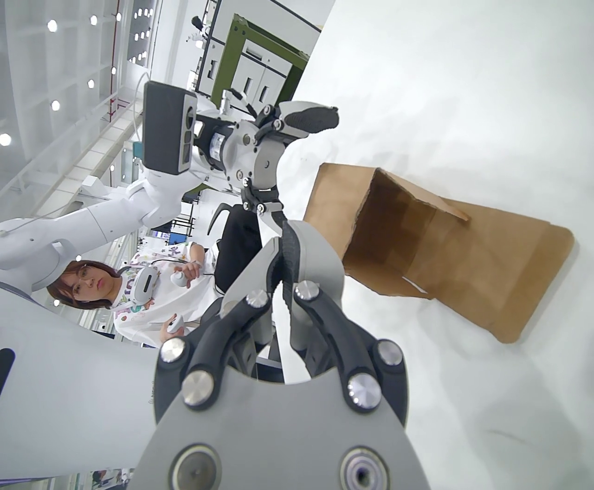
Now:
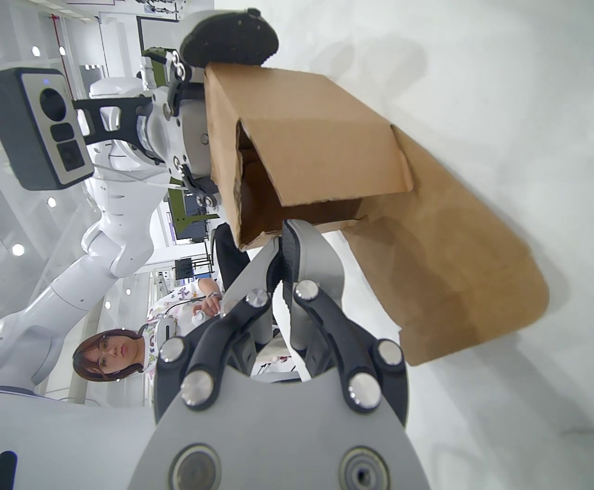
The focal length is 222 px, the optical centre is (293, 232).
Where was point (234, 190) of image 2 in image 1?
[346, 236]
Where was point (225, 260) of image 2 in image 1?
[230, 241]
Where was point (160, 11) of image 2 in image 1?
out of view
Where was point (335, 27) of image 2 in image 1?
[434, 145]
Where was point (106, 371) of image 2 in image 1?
[76, 298]
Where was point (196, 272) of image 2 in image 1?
[173, 229]
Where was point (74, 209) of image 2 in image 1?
[77, 122]
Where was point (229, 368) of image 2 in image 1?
on the gripper
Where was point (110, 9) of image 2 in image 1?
out of view
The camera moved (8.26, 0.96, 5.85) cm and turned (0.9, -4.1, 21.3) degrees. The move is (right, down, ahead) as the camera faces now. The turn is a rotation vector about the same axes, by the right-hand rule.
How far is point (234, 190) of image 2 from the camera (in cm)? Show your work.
Match in image 1: (346, 236)
Lens distortion: small
Corrected for the turn = (346, 236) rotated by (-0.9, 4.1, -21.3) degrees = (361, 217)
Disparity in x = 361 - 234 = 127 px
Pixels from centre = 361 - 293 = 68 px
Depth = (focal length * move right - pixels from centre * move ahead) / disparity = (222 * 8.26 - 68 * 5.85) / 127 = (1833.72 - 397.8) / 127 = 1435.92 / 127 = 11.3 cm
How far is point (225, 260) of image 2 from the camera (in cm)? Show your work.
Match in image 1: (230, 241)
Lens distortion: small
Corrected for the turn = (230, 241) rotated by (-0.9, 4.1, -21.3) degrees = (254, 263)
Disparity in x = 254 - 225 = 29 px
Pixels from centre = 254 - 293 = -39 px
Depth = (focal length * move right - pixels from centre * move ahead) / disparity = (222 * 8.26 - (-39) * 5.85) / 29 = (1833.72 - (-228.15)) / 29 = 2061.87 / 29 = 71.1 cm
